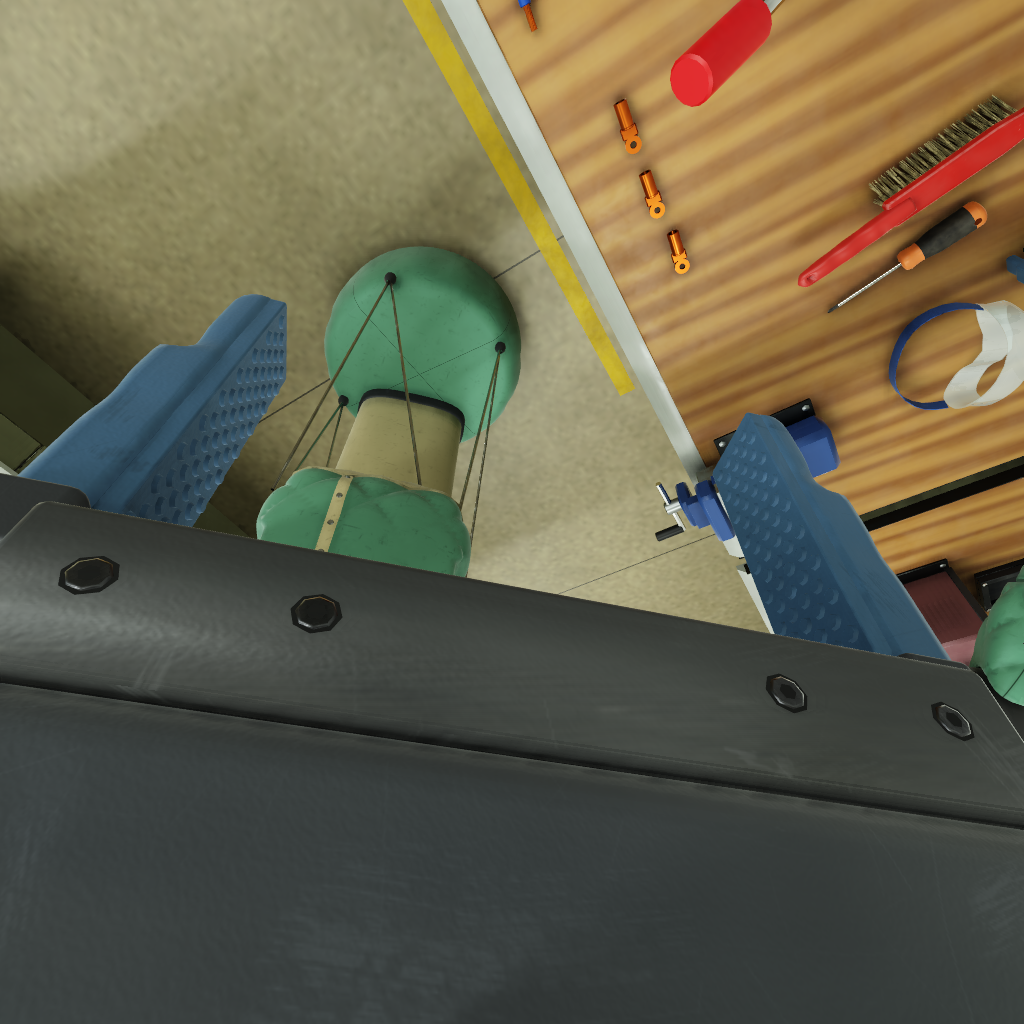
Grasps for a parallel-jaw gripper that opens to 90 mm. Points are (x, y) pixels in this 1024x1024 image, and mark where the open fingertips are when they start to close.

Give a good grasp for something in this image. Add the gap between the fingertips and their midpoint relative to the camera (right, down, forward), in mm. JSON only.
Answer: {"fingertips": [[627, 204], [675, 181]], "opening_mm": 65, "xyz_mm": [181, -414, 793]}

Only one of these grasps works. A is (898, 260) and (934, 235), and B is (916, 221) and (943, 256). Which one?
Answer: B

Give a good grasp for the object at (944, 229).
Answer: [[912, 224], [930, 263]]

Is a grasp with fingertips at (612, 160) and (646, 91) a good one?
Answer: No

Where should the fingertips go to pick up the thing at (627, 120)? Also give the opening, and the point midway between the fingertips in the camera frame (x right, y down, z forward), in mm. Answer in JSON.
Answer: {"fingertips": [[604, 140], [648, 105]], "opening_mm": 60, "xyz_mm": [139, -473, 744]}

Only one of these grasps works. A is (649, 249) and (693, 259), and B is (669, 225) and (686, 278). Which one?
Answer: B

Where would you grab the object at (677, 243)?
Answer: [[656, 260], [697, 238]]

